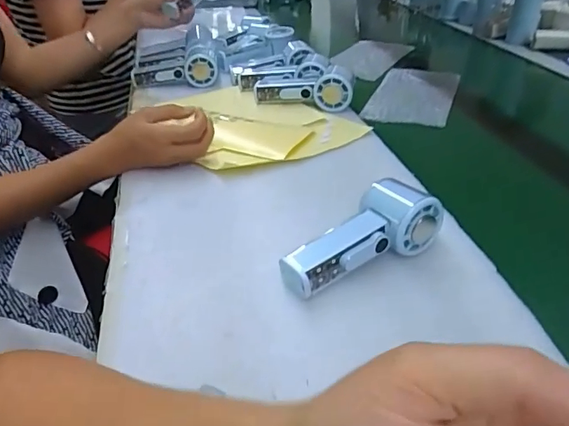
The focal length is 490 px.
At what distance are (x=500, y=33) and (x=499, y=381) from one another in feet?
3.893

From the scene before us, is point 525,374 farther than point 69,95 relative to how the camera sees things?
No

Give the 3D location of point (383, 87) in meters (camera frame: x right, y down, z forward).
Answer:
(0.178, -0.226, 0.900)

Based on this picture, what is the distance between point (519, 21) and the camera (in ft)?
3.540

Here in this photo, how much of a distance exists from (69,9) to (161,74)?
34.2cm

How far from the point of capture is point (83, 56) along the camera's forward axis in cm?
92.8

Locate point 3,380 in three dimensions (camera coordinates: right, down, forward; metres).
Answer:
(-0.156, 0.093, 0.263)

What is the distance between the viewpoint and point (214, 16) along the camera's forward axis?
143.3cm

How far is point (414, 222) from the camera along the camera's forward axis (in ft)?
1.469

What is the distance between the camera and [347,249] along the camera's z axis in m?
0.434

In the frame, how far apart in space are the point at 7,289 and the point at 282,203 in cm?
36.1

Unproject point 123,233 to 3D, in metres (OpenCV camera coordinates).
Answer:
(-0.168, 0.021, 0.501)

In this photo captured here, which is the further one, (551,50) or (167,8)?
(551,50)

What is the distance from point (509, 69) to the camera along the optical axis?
3.692ft

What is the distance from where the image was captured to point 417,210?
0.442m

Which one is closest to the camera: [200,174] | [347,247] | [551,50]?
[347,247]

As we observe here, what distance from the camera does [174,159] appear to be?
600 millimetres

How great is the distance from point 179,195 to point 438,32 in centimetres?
115.5

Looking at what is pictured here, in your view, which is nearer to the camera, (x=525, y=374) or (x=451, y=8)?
(x=525, y=374)

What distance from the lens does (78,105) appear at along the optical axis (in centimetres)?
116.9

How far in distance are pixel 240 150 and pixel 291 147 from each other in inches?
2.66

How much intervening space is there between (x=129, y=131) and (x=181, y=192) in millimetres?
102

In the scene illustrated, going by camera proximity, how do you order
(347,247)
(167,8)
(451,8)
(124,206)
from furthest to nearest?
(451,8)
(167,8)
(124,206)
(347,247)
